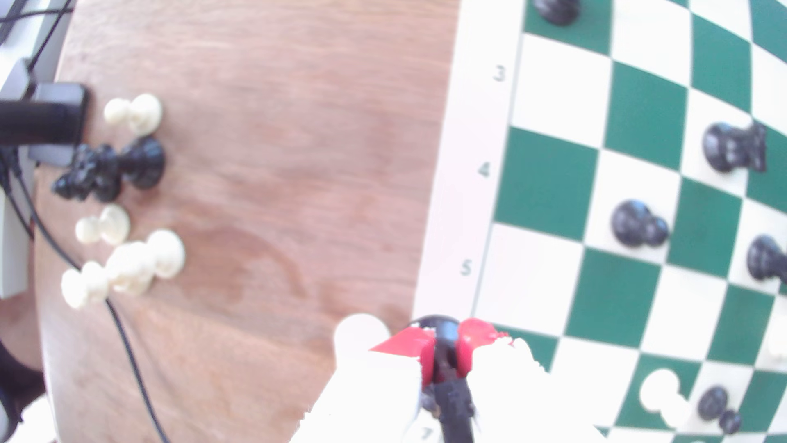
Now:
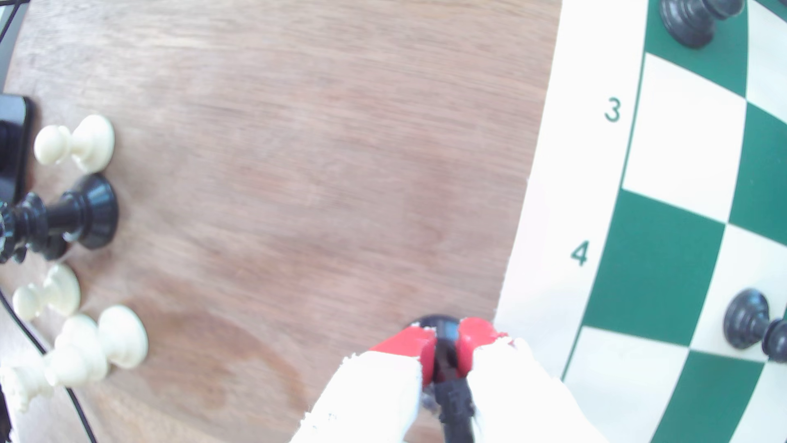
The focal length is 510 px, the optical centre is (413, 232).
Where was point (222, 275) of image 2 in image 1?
[243, 198]
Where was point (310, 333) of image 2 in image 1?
[303, 234]
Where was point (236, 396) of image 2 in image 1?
[251, 289]
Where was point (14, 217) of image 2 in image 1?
[95, 155]
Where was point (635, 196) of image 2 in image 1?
[521, 131]
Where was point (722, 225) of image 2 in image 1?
[597, 150]
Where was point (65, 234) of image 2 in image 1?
[124, 176]
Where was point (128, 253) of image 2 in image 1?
[172, 190]
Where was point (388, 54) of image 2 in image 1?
[351, 47]
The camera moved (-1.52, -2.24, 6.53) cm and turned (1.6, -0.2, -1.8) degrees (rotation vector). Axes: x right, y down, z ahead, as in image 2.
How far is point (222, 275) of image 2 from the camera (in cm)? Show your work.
Match in image 1: (243, 198)
Lens distortion: too large to triangulate
Estimated depth: about 13.4 cm
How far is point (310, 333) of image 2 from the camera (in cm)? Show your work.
Match in image 1: (303, 234)
Lens distortion: small
Without the rotation = (303, 234) rotated by (-1.6, 0.2, 1.8) degrees = (305, 245)
Shift in y = 245 - 333 = -88 px
Pixels from centre = 245 - 232 = 13 px
Depth = (focal length * move down - pixels from centre * move ahead) / shift = (510 * (-2.24) - 13 * 6.53) / (-88) = (-1142.4 - 84.89) / (-88) = -1227.29 / (-88) = 13.9 cm
